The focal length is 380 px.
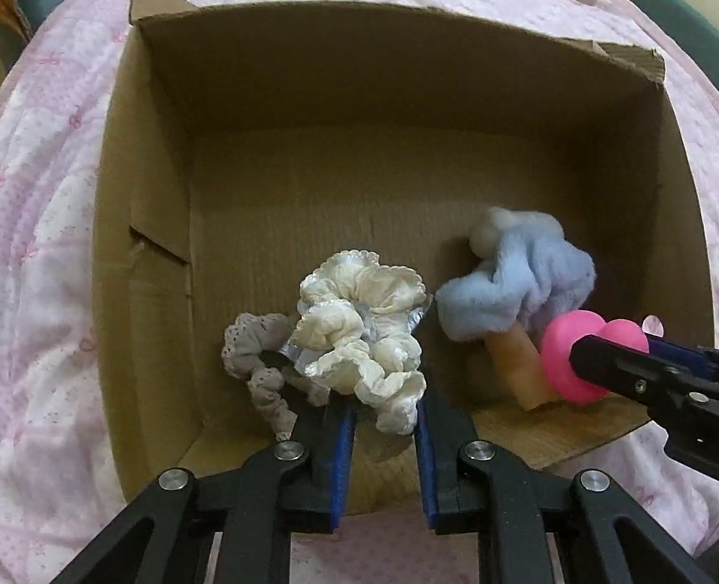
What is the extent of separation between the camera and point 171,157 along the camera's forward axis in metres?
0.166

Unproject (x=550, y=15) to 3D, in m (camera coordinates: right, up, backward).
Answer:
(0.374, 0.554, -0.540)

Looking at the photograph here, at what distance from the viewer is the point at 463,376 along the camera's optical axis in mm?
206

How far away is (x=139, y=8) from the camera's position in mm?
105

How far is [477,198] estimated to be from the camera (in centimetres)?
22.9

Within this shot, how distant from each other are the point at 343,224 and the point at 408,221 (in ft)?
0.127

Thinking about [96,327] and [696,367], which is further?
[696,367]

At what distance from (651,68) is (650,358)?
192mm

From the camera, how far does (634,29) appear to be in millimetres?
573

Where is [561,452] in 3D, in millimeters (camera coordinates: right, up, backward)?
(76, -63, -122)

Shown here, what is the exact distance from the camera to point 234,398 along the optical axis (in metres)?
0.190

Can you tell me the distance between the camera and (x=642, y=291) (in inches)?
7.74

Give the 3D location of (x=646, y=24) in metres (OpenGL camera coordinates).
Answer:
(0.733, 0.694, -0.581)

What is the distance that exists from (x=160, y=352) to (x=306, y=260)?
0.096 m

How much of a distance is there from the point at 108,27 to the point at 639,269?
0.528m

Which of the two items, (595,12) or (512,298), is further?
(595,12)

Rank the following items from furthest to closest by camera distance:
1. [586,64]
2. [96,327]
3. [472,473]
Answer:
[586,64] → [96,327] → [472,473]

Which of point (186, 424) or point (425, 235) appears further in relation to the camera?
point (425, 235)

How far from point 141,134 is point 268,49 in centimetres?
6.5

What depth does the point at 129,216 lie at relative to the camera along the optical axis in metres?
0.121

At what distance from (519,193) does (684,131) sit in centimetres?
51.8

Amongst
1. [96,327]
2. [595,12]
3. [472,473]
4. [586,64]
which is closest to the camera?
[472,473]

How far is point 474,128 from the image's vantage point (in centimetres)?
22.8
